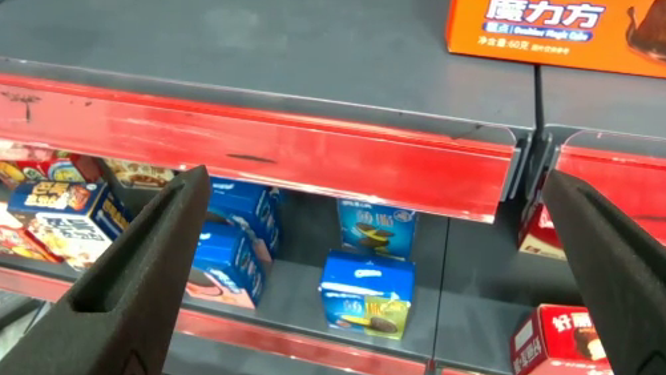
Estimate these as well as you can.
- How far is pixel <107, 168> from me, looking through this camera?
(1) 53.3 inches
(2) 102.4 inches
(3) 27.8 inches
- 3
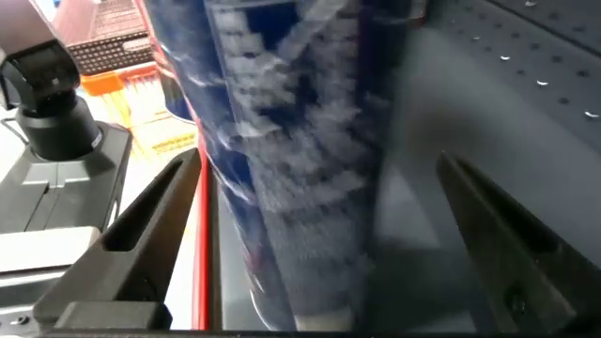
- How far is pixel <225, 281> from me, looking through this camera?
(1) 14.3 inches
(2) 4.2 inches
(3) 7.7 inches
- 3
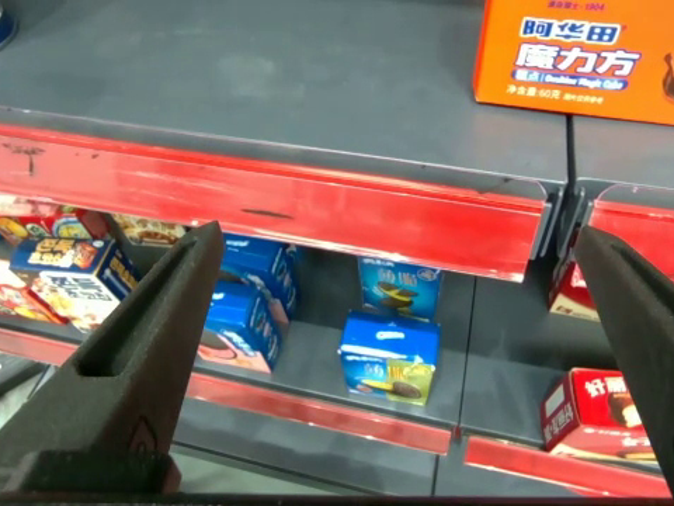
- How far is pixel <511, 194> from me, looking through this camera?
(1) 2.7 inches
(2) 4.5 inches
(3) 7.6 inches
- 3
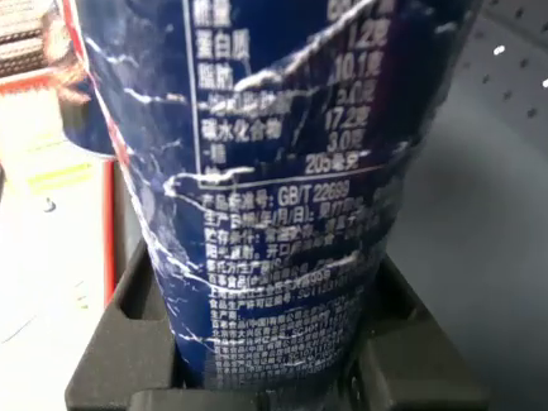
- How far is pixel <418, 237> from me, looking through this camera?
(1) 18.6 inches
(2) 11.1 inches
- 2
